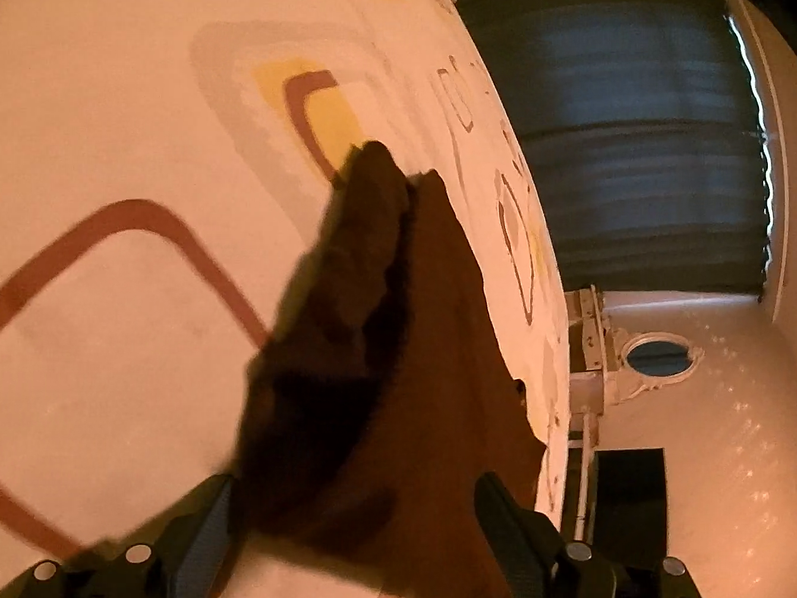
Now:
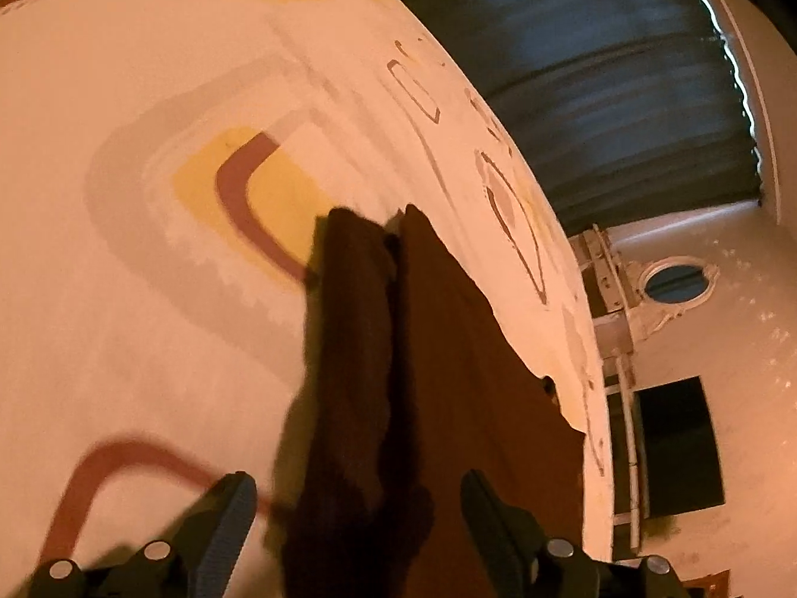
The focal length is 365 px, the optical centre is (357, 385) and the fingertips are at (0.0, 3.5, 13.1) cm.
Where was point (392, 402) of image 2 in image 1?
[389, 285]
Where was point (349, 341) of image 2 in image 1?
[362, 227]
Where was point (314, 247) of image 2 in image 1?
[345, 163]
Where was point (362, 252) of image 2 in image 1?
[385, 179]
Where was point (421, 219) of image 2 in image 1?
[439, 183]
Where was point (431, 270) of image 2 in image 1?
[439, 226]
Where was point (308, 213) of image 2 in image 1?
[346, 139]
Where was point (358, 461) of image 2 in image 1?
[351, 308]
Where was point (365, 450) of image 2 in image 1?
[359, 303]
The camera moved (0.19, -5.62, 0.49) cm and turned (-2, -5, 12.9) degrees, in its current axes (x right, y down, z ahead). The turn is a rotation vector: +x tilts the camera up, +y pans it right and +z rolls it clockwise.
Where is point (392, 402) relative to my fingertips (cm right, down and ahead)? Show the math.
Same point in image 1: (389, 285)
Lens distortion: small
Corrected for the turn = (389, 285) rotated by (2, 5, -12.9) degrees = (396, 262)
Parallax in y = 262 - 402 = -140 px
Pixels from centre = 262 - 385 = -123 px
Depth = (focal length * move down - pixels from centre * move ahead) / parallax = (365 * (-5.62) - (-123) * 0.49) / (-140) = (-2051.3 - (-60.27)) / (-140) = -1991.03 / (-140) = 14.2 cm
Right of the camera = (x - centre x) * depth / focal length = (392 - 357) * 14.2 / 365 = 1.4 cm
Down from the camera = (y - centre y) * depth / focal length = (402 - 385) * 14.2 / 365 = 0.7 cm
Offset = (right, down, depth) - fingertips = (1.4, 0.7, 14.2) - (0.0, 3.5, 13.1) = (1.4, -2.8, 1.1) cm
Would the fingertips close on that exact spot? no
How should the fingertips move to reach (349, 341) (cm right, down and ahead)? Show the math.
Same point in image 1: (362, 227)
Lens distortion: too large to triangulate
Depth by eye ≈ 13.9 cm
Right of the camera = (x - centre x) * depth / focal length = (349 - 357) * 13.9 / 365 = -0.3 cm
Down from the camera = (y - centre y) * depth / focal length = (341 - 385) * 13.9 / 365 = -1.7 cm
Offset = (right, down, depth) - fingertips = (-0.3, -1.7, 13.9) - (0.0, 3.5, 13.1) = (-0.3, -5.2, 0.8) cm
Would the fingertips close on that exact spot? no
